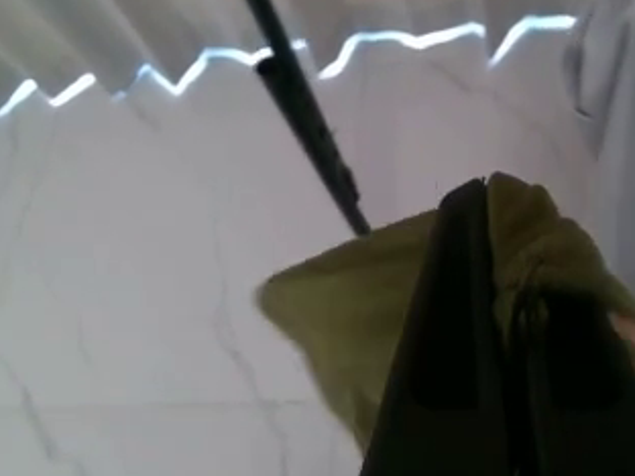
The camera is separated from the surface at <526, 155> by 53.4 inches.
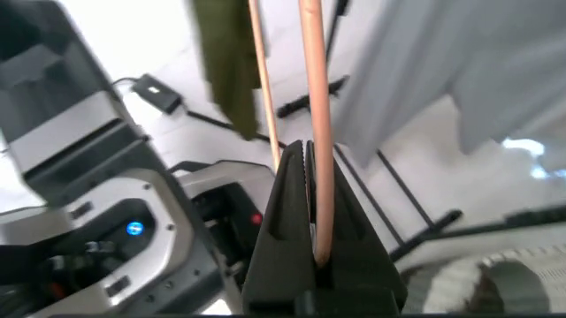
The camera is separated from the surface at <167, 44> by 53.1 inches.
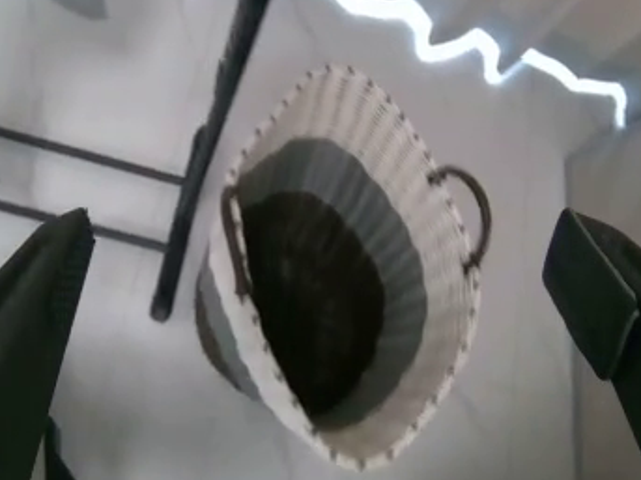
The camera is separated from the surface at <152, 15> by 50.8 inches.
